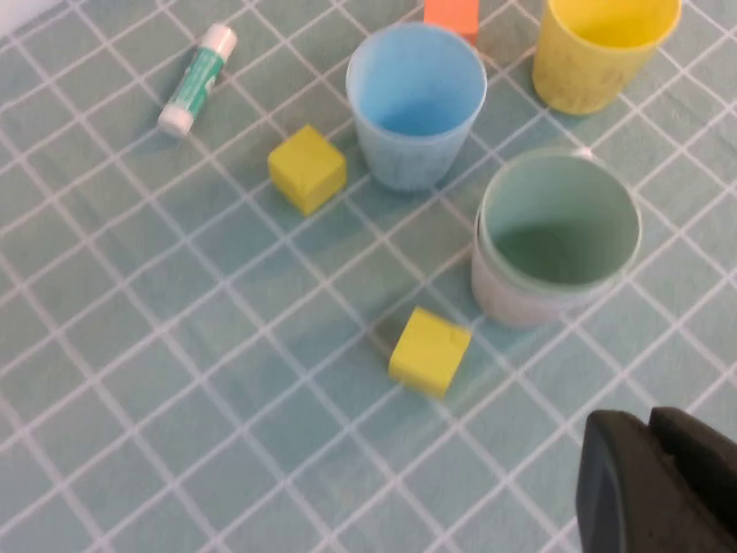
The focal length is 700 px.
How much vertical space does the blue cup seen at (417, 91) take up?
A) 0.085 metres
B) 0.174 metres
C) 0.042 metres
A) 0.085 metres
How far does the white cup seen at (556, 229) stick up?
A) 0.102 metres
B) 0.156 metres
A) 0.102 metres
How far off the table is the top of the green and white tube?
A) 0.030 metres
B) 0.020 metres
B) 0.020 metres
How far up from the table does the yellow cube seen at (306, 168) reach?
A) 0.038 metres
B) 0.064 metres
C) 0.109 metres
A) 0.038 metres
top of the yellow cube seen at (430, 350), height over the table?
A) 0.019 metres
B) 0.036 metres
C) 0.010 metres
B) 0.036 metres
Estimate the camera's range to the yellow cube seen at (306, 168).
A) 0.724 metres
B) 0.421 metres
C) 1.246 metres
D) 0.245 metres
B) 0.421 metres
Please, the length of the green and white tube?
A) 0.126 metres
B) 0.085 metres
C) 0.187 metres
B) 0.085 metres
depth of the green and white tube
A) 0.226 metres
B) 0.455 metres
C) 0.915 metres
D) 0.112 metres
B) 0.455 metres
